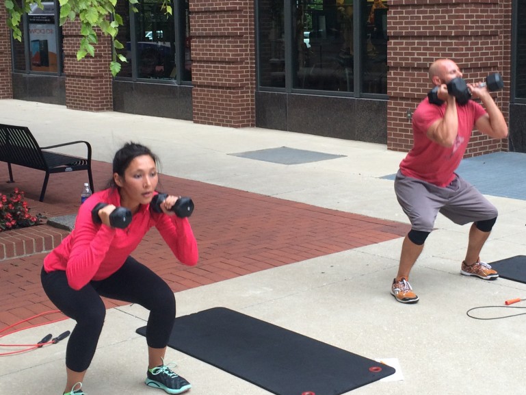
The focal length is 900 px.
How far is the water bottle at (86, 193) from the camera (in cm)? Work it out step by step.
Edges: (88, 183), (83, 203)
True size ~ 19.2 cm
Size in the image = sqrt((88 - 83)**2 + (203 - 183)**2) = 21 px
Depth = focal length * true size / size in the image = 900 * 19.2 / 21 = 822.9 cm
